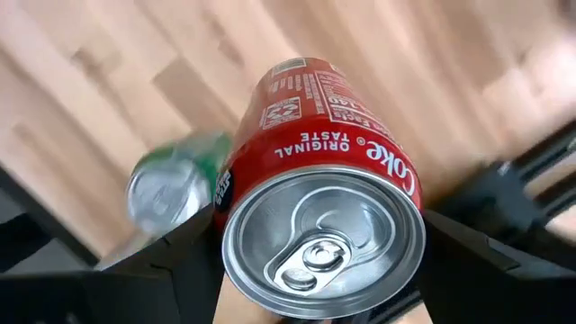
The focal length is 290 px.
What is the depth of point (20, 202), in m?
0.322
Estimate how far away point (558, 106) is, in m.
0.311
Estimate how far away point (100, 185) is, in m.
0.320
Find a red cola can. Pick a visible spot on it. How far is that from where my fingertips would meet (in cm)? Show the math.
Where the fingertips would meet: at (322, 211), depth ≈ 10.9 cm
Red cola can: at (325, 180), depth ≈ 7.2 cm
Forward = object depth - fingertip depth = 7.2 - 10.9 = -3.7 cm
Right of the fingertips ≈ -0.3 cm
Down from the fingertips ≈ -1.4 cm
Straight-line distance = √(forward² + right² + down²) = √((-3.7)² + (-0.3)² + (-1.4)²) = 4.0 cm
